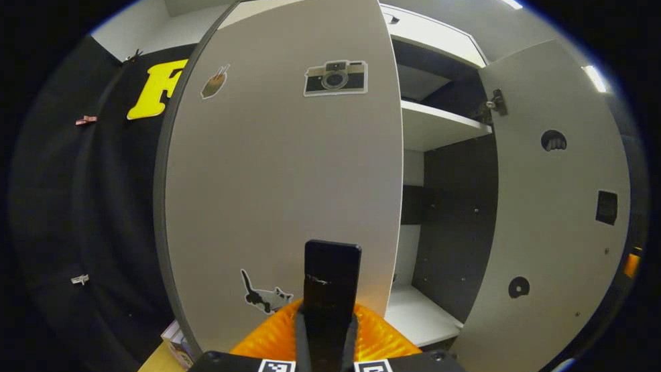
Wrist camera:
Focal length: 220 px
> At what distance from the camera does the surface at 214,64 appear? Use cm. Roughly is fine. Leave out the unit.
13
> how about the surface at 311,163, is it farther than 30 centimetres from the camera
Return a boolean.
false
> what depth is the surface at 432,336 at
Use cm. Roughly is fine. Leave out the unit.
16
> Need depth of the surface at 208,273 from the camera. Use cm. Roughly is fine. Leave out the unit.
13
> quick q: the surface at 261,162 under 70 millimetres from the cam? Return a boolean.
false
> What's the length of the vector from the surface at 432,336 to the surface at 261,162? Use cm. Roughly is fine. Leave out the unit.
26
